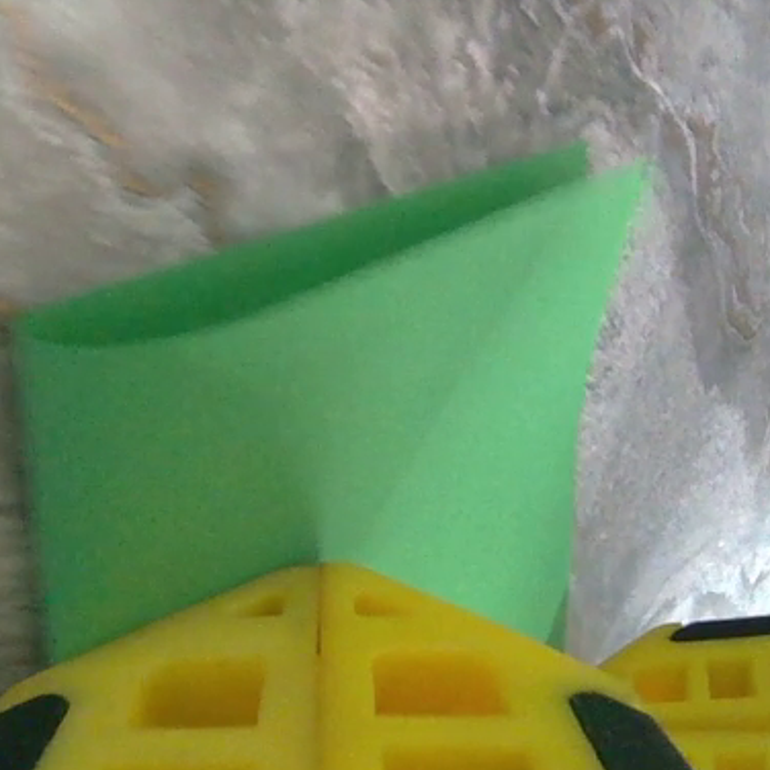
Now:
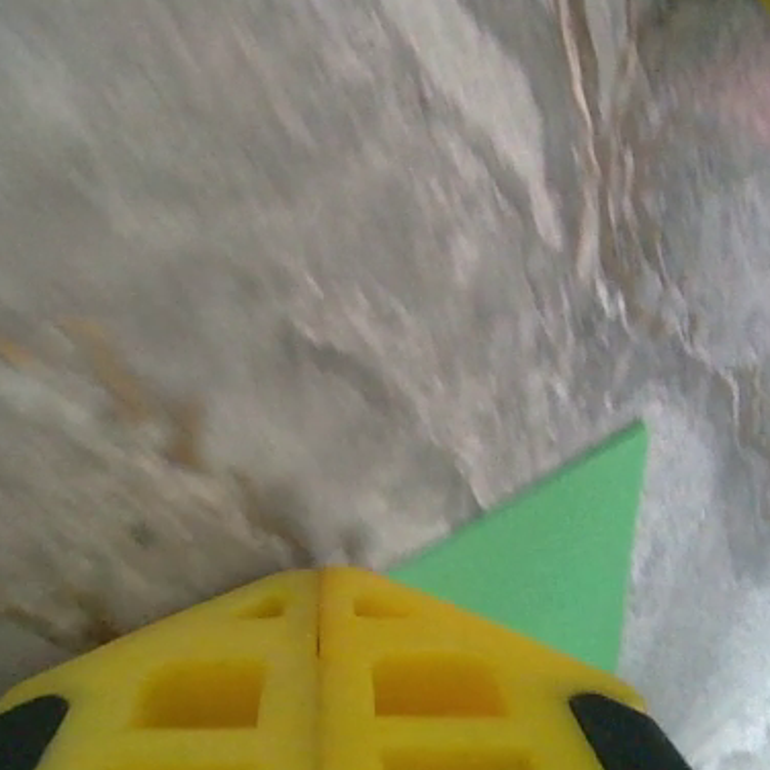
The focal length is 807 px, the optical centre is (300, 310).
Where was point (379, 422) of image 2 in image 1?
[226, 8]
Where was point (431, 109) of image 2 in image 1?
out of view
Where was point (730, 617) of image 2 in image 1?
[698, 431]
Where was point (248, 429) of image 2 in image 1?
out of view
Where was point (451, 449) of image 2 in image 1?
[337, 89]
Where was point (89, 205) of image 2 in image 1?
out of view
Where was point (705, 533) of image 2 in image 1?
[667, 318]
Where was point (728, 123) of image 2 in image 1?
out of view
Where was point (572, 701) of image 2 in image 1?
on the gripper
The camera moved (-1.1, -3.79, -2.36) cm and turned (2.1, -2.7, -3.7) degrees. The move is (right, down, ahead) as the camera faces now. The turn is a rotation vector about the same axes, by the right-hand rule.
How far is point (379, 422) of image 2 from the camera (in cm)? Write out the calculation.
In image 1: (226, 8)
Lens distortion: small
Corrected for the turn = (226, 8) rotated by (-2.1, 2.7, 3.7) degrees = (283, 39)
Parallax in y = 39 − 422 = -383 px
Pixels from centre = 39 − 310 = -271 px
Depth = (focal length × move down − pixels from centre × move ahead) ÷ parallax = (807 × (-3.79) − (-271) × (-2.36)) ÷ (-383) = (-3058.53 − 639.56) ÷ (-383) = -3698.09 ÷ (-383) = 9.7 cm
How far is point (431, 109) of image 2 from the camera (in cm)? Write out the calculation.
In image 1: out of view, so can't triangulate
Estimated depth ≈ 9.1 cm
